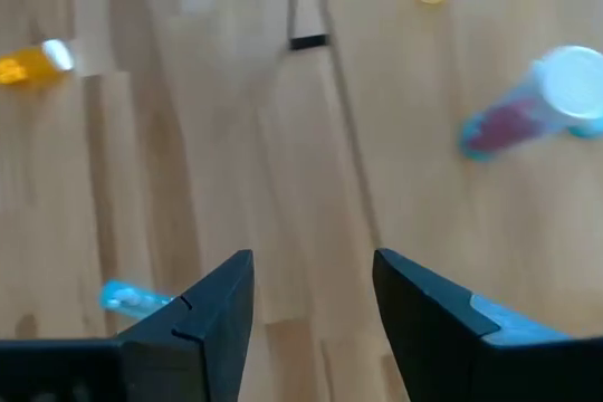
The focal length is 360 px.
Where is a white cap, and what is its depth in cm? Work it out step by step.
Position in the image: (580, 77)
Endpoints: (580, 47), (580, 121)
Apparent span = 121 - 47 = 74 px
True span ≈ 2.5 cm
Distance from the camera = focal length · true span / apparent span = 360 · 2.5 / 74 = 12.2 cm
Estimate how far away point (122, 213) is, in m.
0.314
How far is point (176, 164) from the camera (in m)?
0.321
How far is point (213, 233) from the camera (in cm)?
31.3
